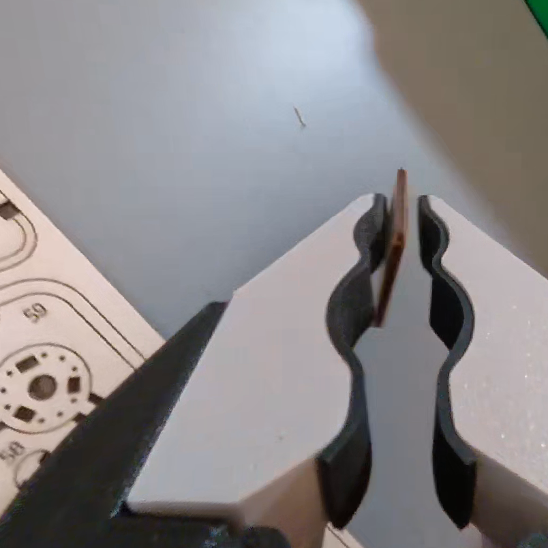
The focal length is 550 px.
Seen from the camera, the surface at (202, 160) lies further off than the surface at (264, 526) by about 82 millimeters.
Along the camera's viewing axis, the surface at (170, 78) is 148 millimeters out.
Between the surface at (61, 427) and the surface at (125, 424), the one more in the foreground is the surface at (125, 424).
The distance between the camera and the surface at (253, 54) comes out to 163 millimeters.
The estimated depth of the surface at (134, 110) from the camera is 141 millimeters.
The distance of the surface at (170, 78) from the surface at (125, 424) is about 96 millimeters.
